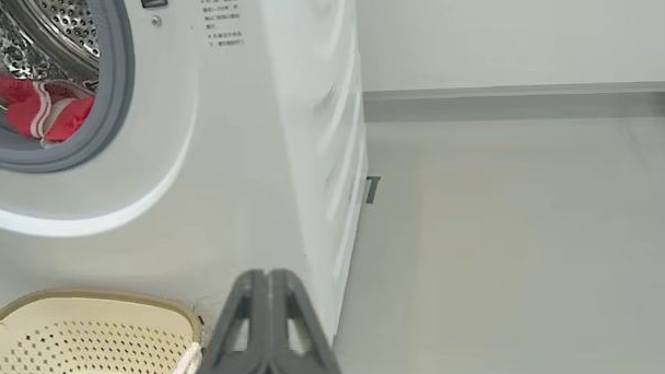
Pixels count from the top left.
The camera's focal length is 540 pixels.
the spot at 660,210 range from camera = 35.7in
sensor-to-spot at 226,139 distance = 19.4in
depth of the spot at 599,295 = 30.2in
the spot at 660,210–the spot at 32,264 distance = 35.7in
Distance (the spot at 515,269, the spot at 18,314) = 26.6in
the spot at 162,160 z-depth = 20.8in
viewer distance to the spot at 515,269 = 32.2in
measured distance the spot at 162,160 to the spot at 599,295 = 23.5in
